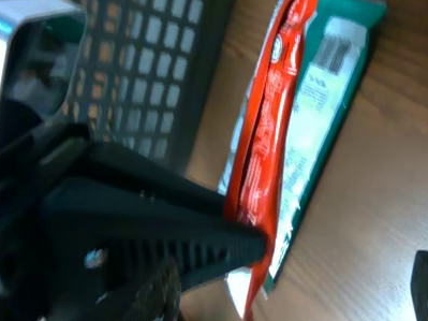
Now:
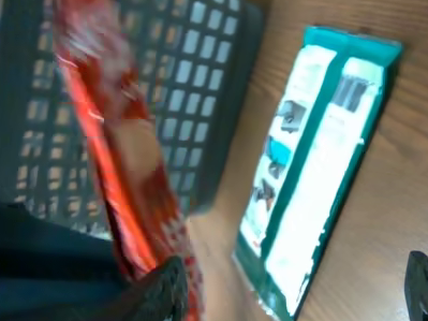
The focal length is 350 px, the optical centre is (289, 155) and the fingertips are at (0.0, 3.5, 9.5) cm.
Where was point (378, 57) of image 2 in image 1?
[361, 16]
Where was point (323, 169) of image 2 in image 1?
[304, 132]
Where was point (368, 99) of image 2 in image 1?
[351, 60]
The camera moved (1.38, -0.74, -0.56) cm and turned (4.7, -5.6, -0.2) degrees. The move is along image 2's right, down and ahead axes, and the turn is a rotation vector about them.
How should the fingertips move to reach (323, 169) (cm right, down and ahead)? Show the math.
Same point in image 1: (304, 132)
Lens distortion: small
With the camera's turn undone = (304, 132) rotated by (-4.7, 5.6, 0.2) degrees = (339, 161)
Shift in x = 339 − 323 = 16 px
Pixels from centre = 339 − 289 = 50 px
Depth = (focal length × move right − pixels from centre × move ahead) / shift = (350 × 1.38 − 50 × (-0.56)) / 16 = (483 − (-28)) / 16 = 511 / 16 = 31.9 cm
Right of the camera = (x − centre x) × depth / focal length = (323 − 289) × 31.9 / 350 = 3.1 cm
Down from the camera = (y − centre y) × depth / focal length = (169 − 155) × 31.9 / 350 = 1.3 cm
Offset = (right, down, depth) − fingertips = (3.1, 1.3, 31.9) − (0.0, 3.5, 9.5) = (3.1, -2.2, 22.4) cm
If I closed now, would that point be between the fingertips? no
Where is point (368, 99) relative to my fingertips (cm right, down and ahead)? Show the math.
Same point in image 1: (351, 60)
Lens distortion: small
With the camera's turn undone = (351, 60) rotated by (-4.7, 5.6, 0.2) degrees = (386, 89)
Shift in x = 386 − 368 = 18 px
Pixels from centre = 386 − 289 = 97 px
Depth = (focal length × move right − pixels from centre × move ahead) / shift = (350 × 1.38 − 97 × (-0.56)) / 18 = (483 − (-54.32)) / 18 = 537.32 / 18 = 29.9 cm
Right of the camera = (x − centre x) × depth / focal length = (368 − 289) × 29.9 / 350 = 6.7 cm
Down from the camera = (y − centre y) × depth / focal length = (99 − 155) × 29.9 / 350 = -4.8 cm
Offset = (right, down, depth) − fingertips = (6.7, -4.8, 29.9) − (0.0, 3.5, 9.5) = (6.7, -8.3, 20.4) cm
If I closed now, would that point be between the fingertips? no
